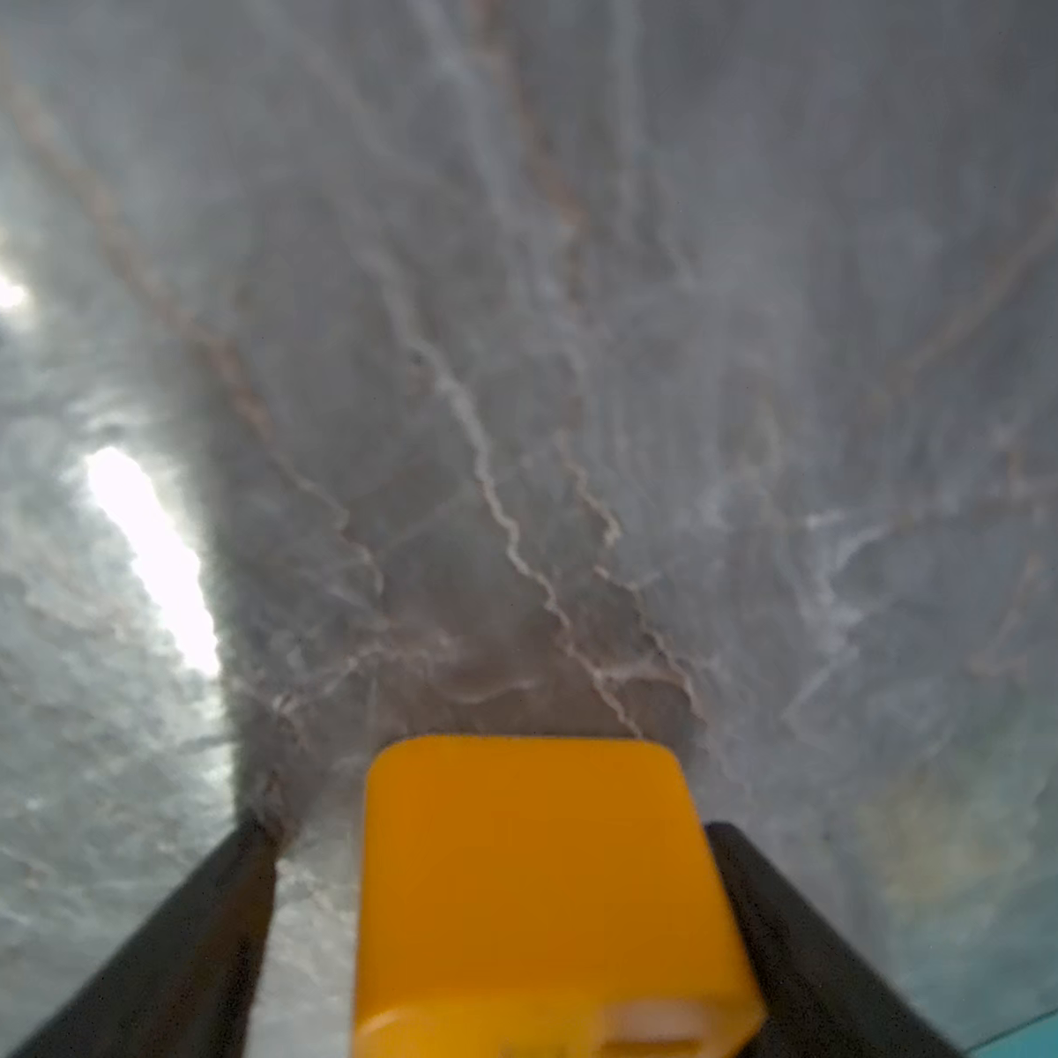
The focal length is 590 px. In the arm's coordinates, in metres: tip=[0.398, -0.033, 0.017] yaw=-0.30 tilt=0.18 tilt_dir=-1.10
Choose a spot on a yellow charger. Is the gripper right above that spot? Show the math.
Yellow charger: at (547, 935)
Going straight down, the gripper lands at: (464, 824)
Error right in the picture ≈ 0.006 m
Error up in the picture ≈ 0.023 m, after correcting for the viewing angle (in raw pixels, the point is below the landing spot)
Picture right, in the arm's axes = (cos(yaw), sin(yaw)) = (cos(-0.30), sin(-0.30)) = (0.955, -0.296)
Picture up, in the arm's axes = (-sin(yaw), cos(yaw)) = (0.296, 0.955)
Move = error right × picture right + error up × picture up = 0.006 × (0.955, -0.296) + 0.023 × (0.296, 0.955) = (0.013, 0.020) m
Goal = tip + move = (0.398, -0.033) + (0.013, 0.020) = (0.411, -0.013) m
Length of the move = √(0.013² + 0.020²) = 0.024 m
Lined up (within 0.02 m)? 0.024 ≥ 0.02, so no
